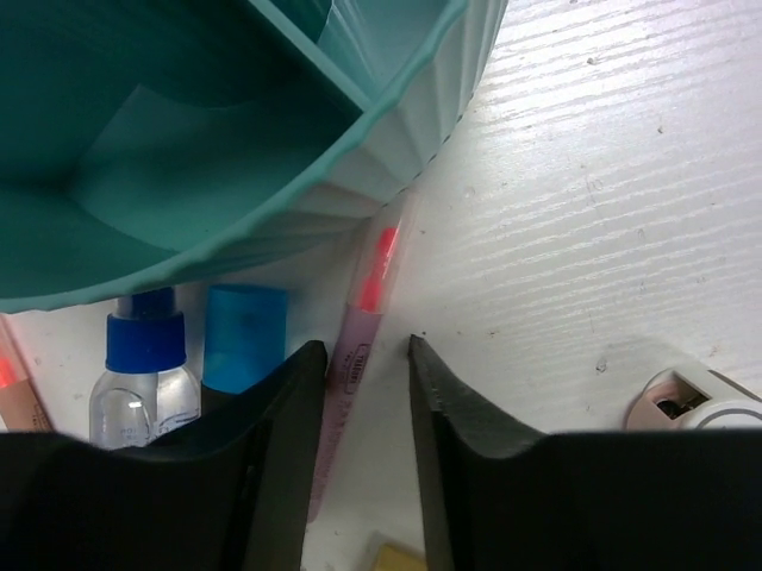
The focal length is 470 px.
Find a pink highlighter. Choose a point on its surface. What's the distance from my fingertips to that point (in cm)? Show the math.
Where the fingertips would meet: at (366, 349), depth ≈ 14.9 cm
Pink highlighter: at (374, 276), depth ≈ 14.8 cm
Ahead = object depth − fingertip depth = 14.8 − 14.9 = -0.1 cm
Right of the fingertips ≈ 0.2 cm
Down from the fingertips ≈ -2.3 cm
Total distance = √(ahead² + right² + down²) = √((-0.1)² + 0.2² + (-2.3)²) = 2.3 cm
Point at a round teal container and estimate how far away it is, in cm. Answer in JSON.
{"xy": [192, 139], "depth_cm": 14.0}
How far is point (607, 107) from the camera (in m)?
0.134
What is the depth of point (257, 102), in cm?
13.8
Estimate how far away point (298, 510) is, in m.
0.098
